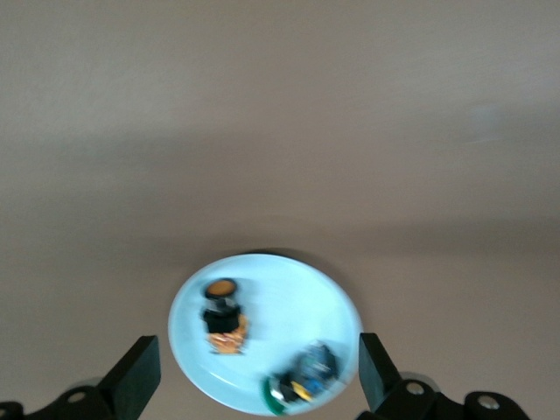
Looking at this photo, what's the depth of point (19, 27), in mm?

280 mm.

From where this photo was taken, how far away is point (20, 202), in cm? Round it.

33 cm.

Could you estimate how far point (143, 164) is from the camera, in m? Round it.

0.31 m.

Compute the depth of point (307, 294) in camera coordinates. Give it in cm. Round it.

33 cm.

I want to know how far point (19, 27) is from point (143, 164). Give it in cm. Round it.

15 cm.

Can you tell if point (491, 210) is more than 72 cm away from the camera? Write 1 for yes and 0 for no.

0

